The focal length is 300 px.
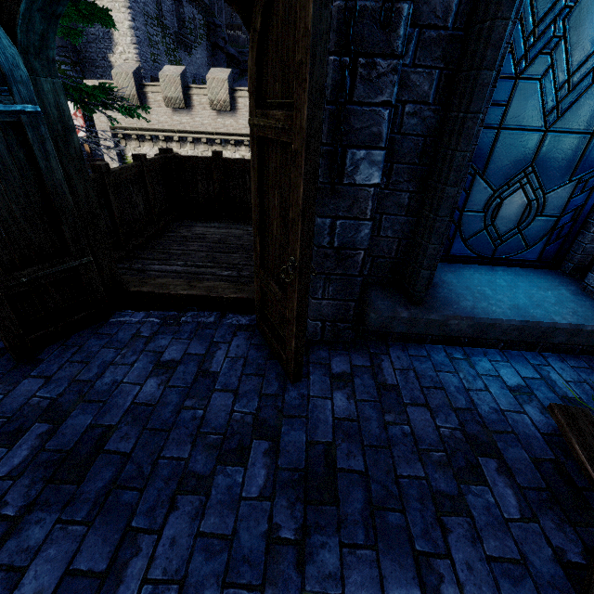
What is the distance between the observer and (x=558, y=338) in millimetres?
2354

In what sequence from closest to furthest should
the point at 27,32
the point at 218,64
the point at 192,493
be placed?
the point at 192,493
the point at 27,32
the point at 218,64

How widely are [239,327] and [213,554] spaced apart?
184cm

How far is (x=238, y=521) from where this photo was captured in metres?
1.61

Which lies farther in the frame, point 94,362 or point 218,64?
point 218,64

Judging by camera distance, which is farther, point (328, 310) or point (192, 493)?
point (328, 310)

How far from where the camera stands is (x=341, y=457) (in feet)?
6.35

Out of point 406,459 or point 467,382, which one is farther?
point 467,382

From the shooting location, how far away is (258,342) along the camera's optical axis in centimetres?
284

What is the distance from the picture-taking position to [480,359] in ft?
9.15

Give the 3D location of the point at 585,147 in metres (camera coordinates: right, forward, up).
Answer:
(2.26, 2.33, 1.18)

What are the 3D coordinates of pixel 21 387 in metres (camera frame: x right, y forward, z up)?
(-2.12, 2.28, -0.70)

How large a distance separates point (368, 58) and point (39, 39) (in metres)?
2.33

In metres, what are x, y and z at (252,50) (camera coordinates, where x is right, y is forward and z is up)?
(-0.27, 1.80, 1.49)

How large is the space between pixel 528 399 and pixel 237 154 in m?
23.1

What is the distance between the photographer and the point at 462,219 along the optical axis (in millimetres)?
2676

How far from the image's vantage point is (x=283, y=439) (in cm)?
202

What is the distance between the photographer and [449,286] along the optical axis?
2.61 meters

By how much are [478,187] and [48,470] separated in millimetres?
3697

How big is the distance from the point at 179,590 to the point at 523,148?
11.8 ft

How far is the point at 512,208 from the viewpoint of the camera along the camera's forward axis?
260cm

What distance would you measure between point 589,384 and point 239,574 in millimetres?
3101

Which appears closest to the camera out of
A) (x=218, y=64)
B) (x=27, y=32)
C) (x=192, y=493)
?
(x=192, y=493)
